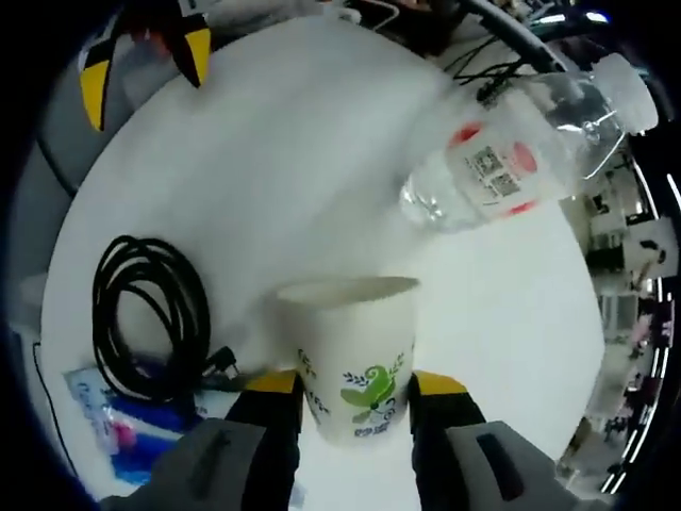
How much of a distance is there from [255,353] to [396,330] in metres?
0.10

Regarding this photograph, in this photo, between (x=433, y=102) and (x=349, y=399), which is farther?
(x=433, y=102)

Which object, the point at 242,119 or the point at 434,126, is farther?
the point at 434,126

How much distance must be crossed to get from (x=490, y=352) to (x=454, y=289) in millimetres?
81

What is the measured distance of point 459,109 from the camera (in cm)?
20.5

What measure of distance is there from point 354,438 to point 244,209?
146 millimetres

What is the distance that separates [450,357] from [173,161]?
10.77 inches

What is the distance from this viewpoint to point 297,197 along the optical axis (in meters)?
0.14

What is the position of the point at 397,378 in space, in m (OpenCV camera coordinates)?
(0.018, 0.044, 0.078)

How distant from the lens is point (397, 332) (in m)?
0.07

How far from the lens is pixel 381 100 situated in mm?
173

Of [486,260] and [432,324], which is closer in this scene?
[432,324]

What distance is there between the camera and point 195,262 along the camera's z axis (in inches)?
4.76

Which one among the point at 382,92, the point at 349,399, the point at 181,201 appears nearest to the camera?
the point at 349,399

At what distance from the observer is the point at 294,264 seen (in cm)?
13.8

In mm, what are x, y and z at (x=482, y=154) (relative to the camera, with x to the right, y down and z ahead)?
(56, -47, 75)

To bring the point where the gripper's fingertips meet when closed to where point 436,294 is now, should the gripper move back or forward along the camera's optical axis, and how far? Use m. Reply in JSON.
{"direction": "forward", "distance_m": 0.034}

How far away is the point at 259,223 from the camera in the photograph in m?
0.14

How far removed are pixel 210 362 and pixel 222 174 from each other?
0.408ft

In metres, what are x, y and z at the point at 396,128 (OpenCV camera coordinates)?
(0.041, -0.124, 0.172)

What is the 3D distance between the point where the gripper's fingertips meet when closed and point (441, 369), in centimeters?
7.4

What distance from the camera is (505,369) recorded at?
17.8cm

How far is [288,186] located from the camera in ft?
0.47

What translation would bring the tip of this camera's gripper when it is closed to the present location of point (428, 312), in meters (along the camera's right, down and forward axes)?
(0.047, -0.020, 0.031)

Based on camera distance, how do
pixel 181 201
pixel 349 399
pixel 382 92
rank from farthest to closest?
pixel 382 92 > pixel 181 201 > pixel 349 399

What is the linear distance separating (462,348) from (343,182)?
0.538 ft

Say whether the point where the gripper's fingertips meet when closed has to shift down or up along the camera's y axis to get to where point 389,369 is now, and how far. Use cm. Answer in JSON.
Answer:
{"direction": "up", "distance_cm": 1.7}
